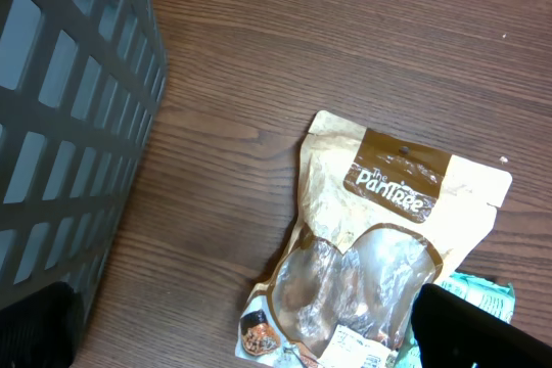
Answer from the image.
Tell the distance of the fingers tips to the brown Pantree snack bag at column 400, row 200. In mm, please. Approximately 212 mm.
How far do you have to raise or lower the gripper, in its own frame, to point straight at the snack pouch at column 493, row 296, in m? The up/down offset of the snack pouch at column 493, row 296 from the tool axis, in the end effector's frame, is 0.124 m down.
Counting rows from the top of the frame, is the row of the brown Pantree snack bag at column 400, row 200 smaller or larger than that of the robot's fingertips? The row number is smaller for the brown Pantree snack bag at column 400, row 200.
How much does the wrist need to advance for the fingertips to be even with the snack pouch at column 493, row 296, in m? Around 0.126 m to go.
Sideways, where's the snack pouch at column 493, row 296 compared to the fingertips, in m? Roughly 0.206 m right for the snack pouch at column 493, row 296.
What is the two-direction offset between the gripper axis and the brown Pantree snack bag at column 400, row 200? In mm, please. The in-plane displacement from the gripper axis to the brown Pantree snack bag at column 400, row 200 amounts to 130 mm right and 54 mm down.
